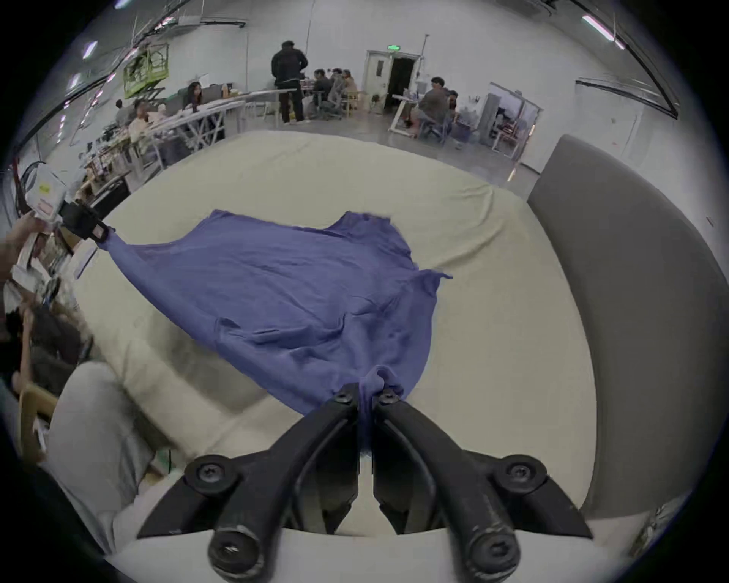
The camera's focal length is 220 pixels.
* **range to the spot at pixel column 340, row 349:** 10.7 inches
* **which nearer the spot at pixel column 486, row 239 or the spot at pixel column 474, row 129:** The spot at pixel column 486, row 239
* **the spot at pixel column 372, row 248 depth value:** 18.0 inches
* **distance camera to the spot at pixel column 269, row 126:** 120.7 inches
